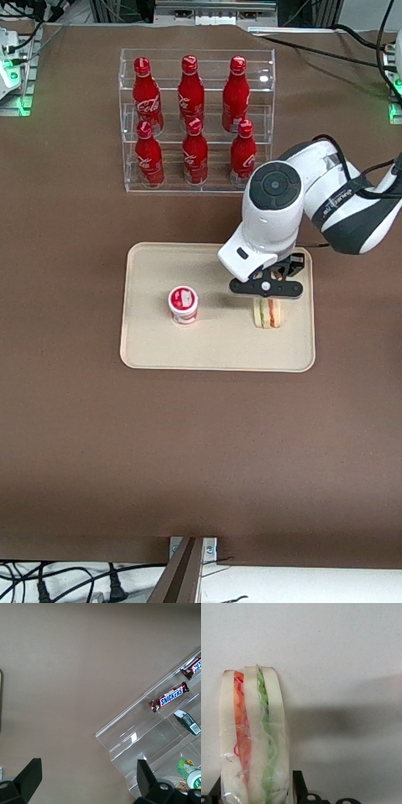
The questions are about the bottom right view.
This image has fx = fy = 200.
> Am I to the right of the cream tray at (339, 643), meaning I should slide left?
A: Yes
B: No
B: No
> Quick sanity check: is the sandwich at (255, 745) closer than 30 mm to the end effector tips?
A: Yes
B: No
B: No
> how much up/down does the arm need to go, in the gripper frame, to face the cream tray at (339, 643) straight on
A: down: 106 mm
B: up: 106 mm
B: up: 106 mm
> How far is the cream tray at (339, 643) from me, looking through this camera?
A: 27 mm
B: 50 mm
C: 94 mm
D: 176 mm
D: 176 mm
